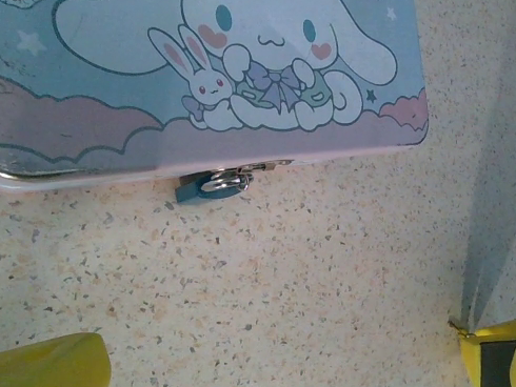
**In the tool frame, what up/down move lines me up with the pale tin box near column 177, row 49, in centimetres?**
Up 5.9 centimetres

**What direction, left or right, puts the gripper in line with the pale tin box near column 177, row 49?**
Left

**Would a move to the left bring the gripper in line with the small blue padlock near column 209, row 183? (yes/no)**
Yes

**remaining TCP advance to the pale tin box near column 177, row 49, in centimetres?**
Roughly 5.9 centimetres

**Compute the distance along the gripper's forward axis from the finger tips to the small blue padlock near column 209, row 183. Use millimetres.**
Roughly 86 millimetres

